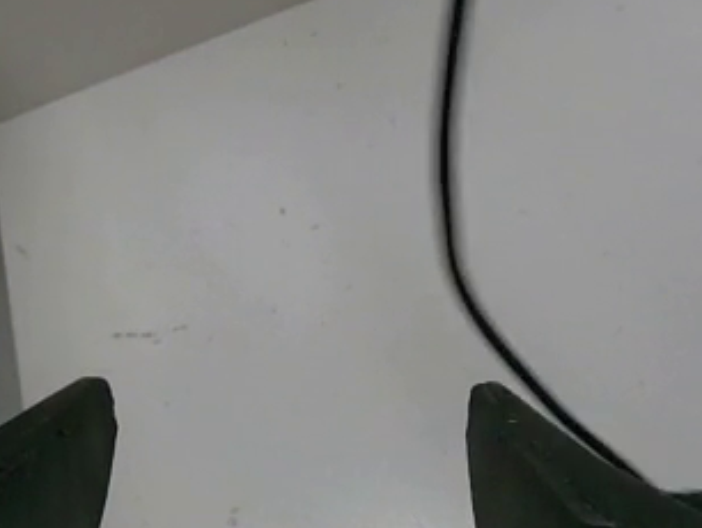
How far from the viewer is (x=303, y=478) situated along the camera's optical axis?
0.379 metres

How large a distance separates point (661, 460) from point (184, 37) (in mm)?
451

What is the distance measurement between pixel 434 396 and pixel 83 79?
0.384 meters

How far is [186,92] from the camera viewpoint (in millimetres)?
614

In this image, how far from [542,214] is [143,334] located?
21.2 centimetres

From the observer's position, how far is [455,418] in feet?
1.262

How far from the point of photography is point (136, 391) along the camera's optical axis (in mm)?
432

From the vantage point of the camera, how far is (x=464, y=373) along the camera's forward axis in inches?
15.79

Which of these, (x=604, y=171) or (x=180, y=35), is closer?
(x=604, y=171)

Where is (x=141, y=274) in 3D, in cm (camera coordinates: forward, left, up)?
(49.2, 11.6, -0.6)

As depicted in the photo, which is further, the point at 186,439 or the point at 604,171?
the point at 604,171

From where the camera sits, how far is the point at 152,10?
24.65 inches

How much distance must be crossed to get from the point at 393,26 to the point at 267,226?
198 millimetres

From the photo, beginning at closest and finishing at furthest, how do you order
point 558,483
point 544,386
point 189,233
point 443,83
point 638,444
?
point 558,483, point 638,444, point 544,386, point 189,233, point 443,83

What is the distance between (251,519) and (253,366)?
3.26 inches

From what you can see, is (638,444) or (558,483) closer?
(558,483)

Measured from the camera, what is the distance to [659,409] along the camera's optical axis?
1.210ft

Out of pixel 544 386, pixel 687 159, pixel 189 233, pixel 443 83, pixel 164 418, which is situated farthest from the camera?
pixel 443 83

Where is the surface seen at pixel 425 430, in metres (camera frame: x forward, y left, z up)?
(0.384, -0.031, -0.071)

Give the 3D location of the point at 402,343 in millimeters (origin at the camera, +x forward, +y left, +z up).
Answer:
(421, -24, -37)

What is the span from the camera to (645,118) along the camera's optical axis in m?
0.499

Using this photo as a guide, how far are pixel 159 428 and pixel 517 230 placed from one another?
0.200 metres

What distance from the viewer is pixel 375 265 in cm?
46.1
